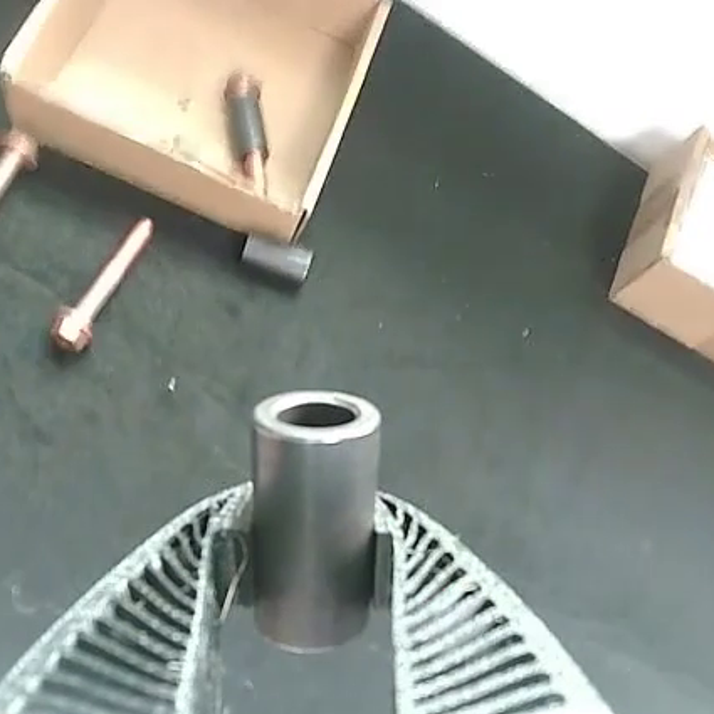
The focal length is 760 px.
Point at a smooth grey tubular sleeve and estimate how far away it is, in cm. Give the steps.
Position in the image: (315, 513)
Edges: (312, 651), (317, 392)
Size in the image = sqrt((317 - 312)^2 + (651 - 392)^2) = 259 px
Physical size ≈ 4.3 cm
Depth = focal length * physical size / size in the image = 760 * 4.3 / 259 = 12.6 cm
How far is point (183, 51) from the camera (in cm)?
43.0
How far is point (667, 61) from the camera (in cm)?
46.2
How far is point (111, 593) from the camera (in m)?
0.103
